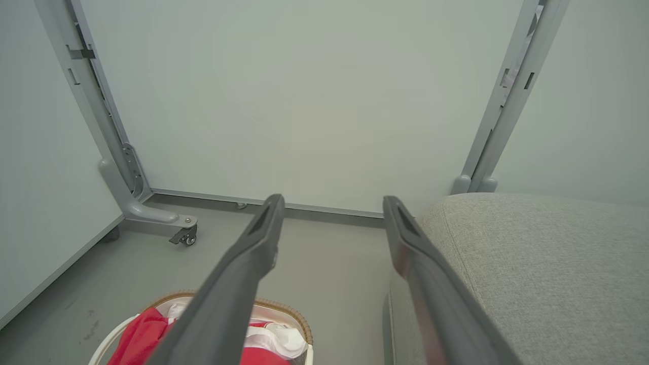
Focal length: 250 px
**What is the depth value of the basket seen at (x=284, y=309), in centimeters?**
approx. 42.2 centimeters

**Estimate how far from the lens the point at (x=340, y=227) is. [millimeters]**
approx. 815 millimeters

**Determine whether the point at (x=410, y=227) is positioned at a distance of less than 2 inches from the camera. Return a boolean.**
false

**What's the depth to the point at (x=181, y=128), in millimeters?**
approx. 694 millimeters

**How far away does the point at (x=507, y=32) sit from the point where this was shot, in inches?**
approx. 19.4 inches

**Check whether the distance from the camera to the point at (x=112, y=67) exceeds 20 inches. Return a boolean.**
true

